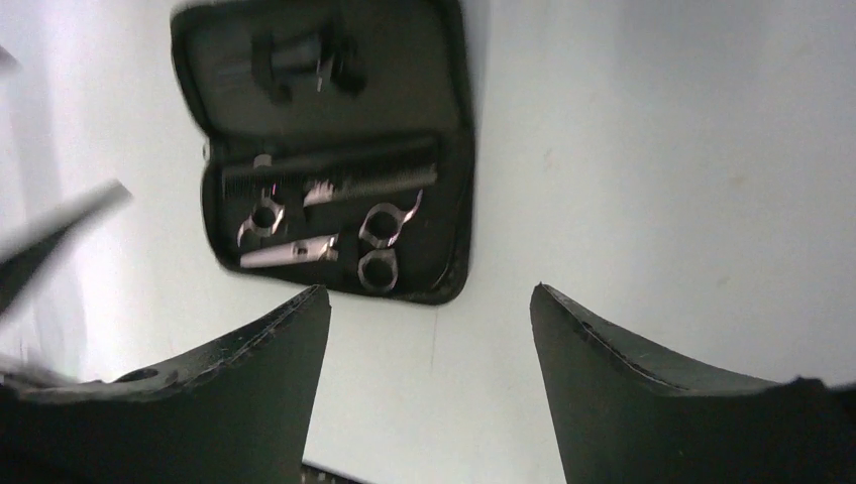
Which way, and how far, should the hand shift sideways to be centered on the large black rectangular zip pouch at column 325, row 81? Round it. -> I'd say 6 centimeters left.
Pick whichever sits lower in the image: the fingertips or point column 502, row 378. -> Point column 502, row 378 is lower in the image.
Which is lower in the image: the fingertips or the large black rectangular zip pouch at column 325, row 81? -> The fingertips are lower in the image.
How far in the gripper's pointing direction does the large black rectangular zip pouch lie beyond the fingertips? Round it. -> 15 centimeters.
